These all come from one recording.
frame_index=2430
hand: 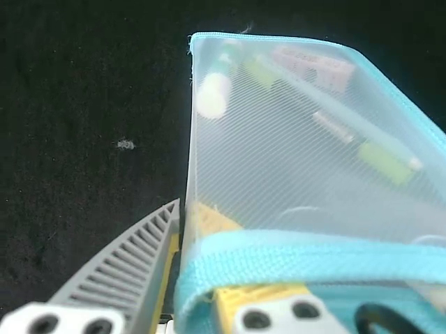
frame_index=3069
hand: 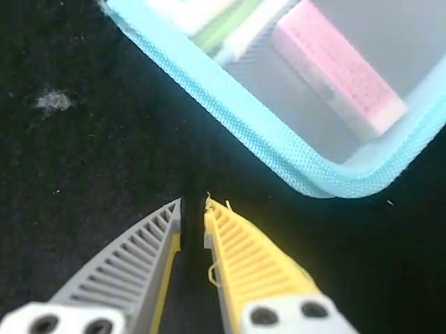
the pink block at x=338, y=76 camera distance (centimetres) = 13.7
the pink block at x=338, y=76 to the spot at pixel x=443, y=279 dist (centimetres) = 10.1
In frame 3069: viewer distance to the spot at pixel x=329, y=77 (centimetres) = 13.7
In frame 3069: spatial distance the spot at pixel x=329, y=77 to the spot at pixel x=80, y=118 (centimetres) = 11.4
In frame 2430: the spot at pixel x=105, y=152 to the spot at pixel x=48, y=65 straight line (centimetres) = 8.2
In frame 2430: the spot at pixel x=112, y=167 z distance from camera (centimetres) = 26.2
